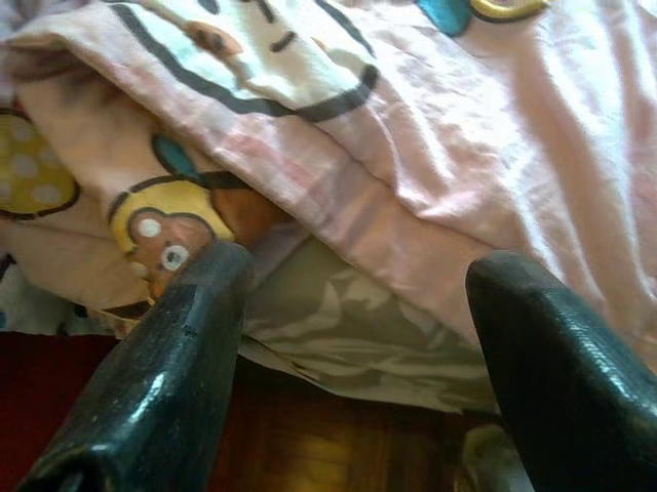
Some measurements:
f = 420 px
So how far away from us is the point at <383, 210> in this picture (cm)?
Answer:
25.5 centimetres
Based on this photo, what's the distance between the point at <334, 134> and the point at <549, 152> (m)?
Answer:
0.135 metres
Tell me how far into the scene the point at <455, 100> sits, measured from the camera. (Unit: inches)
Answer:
10.8 inches
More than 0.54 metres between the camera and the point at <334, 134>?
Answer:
no
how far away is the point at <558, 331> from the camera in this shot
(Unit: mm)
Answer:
65 millimetres
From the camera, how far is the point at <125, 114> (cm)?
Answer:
21.7 centimetres
